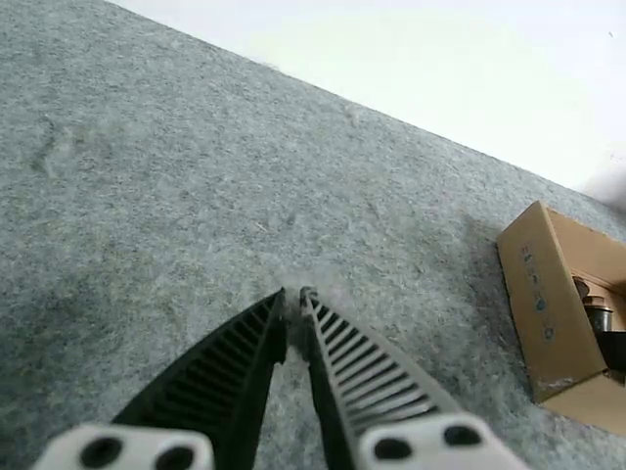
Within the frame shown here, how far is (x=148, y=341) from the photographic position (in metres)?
0.200

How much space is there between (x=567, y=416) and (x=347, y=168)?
0.229m

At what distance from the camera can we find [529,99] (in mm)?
451

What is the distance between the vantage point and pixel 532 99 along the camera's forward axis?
0.451 metres

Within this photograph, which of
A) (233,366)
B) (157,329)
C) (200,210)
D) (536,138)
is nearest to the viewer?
(233,366)

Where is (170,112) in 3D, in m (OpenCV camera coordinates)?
(-0.101, -0.088, 0.317)

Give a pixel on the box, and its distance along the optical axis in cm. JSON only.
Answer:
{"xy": [549, 304], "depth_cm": 29.3}

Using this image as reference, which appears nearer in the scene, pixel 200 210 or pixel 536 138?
pixel 200 210

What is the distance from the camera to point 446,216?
1.232 feet

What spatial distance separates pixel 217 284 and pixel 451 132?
13.52 inches

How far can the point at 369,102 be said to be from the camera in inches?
17.79

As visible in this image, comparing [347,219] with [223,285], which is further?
[347,219]

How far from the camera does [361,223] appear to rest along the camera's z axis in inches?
12.65

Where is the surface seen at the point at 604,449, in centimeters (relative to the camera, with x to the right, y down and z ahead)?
(17.9, 13.1, 26.8)

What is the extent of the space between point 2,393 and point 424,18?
1.321 ft

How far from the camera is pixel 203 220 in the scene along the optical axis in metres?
0.261

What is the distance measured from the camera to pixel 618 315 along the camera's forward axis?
1.242 feet

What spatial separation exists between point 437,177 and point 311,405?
27.2 cm
